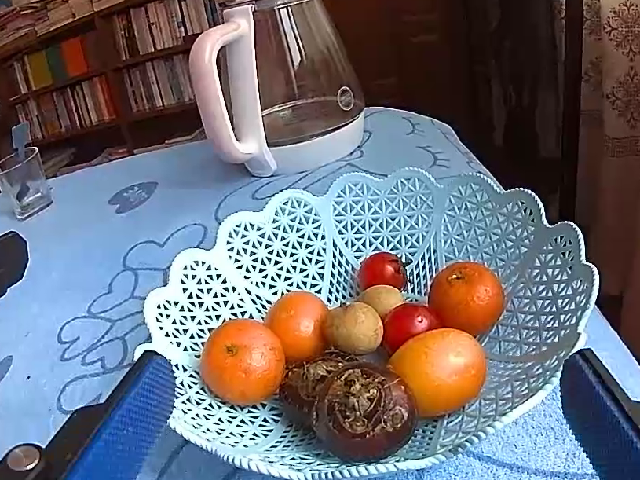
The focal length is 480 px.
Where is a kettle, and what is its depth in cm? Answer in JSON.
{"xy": [296, 97], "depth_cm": 47.0}
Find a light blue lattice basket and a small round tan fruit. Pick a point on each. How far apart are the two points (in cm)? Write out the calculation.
Light blue lattice basket: pixel (305, 242), depth ≈ 30.7 cm
Small round tan fruit: pixel (352, 327), depth ≈ 21.8 cm
Difference across the image ≈ 4.8 cm
Depth difference = 30.7 − 21.8 = 8.9 cm
Straight-line distance = √(difference across the image² + depth difference²) = √(4.8² + 8.9²) = 10.1 cm
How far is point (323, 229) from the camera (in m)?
0.311
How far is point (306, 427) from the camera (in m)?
0.205
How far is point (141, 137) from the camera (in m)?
2.111
